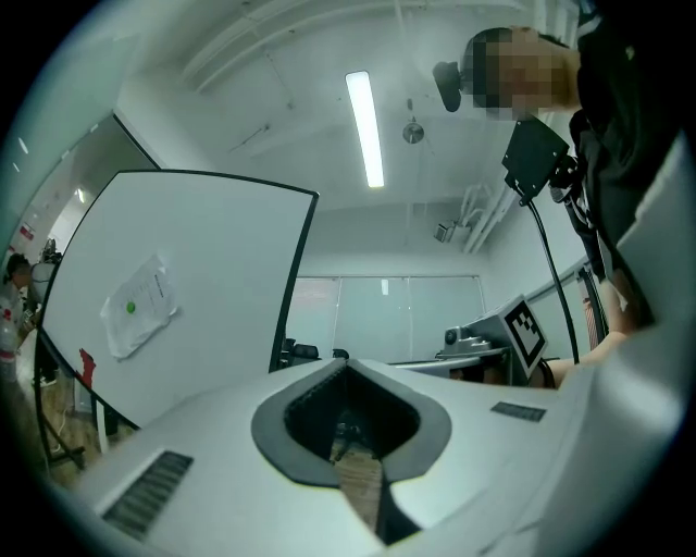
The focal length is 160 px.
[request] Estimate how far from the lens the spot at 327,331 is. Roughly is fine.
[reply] The camera is 242 cm from the spot at 327,331.
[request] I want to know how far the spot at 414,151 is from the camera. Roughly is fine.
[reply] Around 183 cm.
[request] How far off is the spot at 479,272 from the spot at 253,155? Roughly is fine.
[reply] They're about 395 cm apart.
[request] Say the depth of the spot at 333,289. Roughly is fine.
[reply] About 266 cm from the camera.
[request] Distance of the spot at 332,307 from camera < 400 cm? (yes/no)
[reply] yes
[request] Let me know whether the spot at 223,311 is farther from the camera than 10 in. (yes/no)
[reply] yes
